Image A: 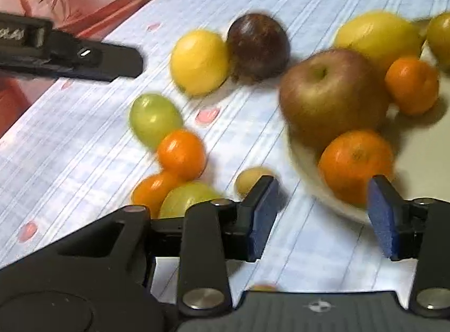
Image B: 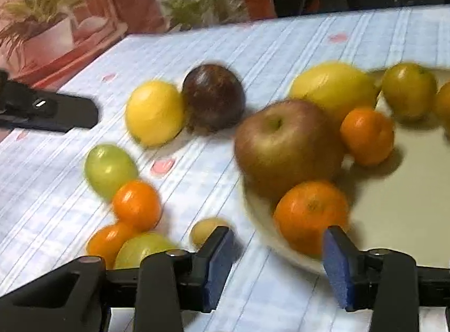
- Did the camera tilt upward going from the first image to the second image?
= yes
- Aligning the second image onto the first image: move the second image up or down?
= up
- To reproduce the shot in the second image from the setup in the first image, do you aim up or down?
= up
